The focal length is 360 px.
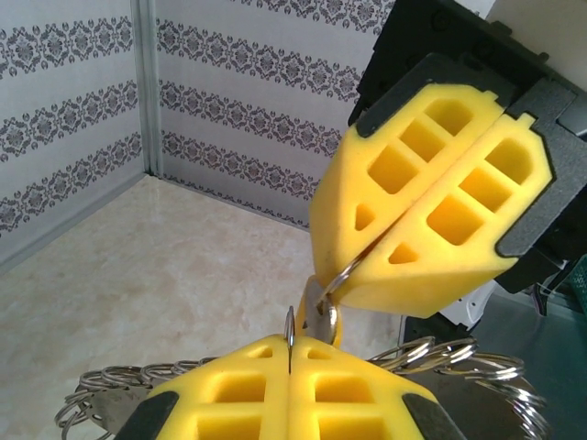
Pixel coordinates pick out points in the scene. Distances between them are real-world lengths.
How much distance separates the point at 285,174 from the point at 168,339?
0.483 meters

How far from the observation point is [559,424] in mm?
581

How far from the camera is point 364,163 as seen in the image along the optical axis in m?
0.088

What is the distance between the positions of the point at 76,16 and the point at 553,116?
2.688ft

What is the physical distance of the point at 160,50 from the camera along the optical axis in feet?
2.751

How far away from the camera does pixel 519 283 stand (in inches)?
5.40

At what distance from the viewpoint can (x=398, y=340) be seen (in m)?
0.665

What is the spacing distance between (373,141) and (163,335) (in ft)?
1.953

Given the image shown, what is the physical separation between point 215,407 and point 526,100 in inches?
4.16

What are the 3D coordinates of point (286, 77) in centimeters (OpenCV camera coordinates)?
(-0.2, -31.3, 77.3)

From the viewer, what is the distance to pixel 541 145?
0.090 metres

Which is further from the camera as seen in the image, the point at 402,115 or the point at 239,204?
the point at 239,204

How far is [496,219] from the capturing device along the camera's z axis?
8.4cm

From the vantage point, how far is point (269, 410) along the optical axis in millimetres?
60

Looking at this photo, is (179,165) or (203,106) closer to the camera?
(203,106)

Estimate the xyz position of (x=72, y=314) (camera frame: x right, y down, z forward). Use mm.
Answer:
(-361, 155, 602)

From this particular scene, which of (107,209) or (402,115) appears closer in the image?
(402,115)

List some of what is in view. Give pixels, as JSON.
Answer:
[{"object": "keyring", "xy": [341, 273]}]
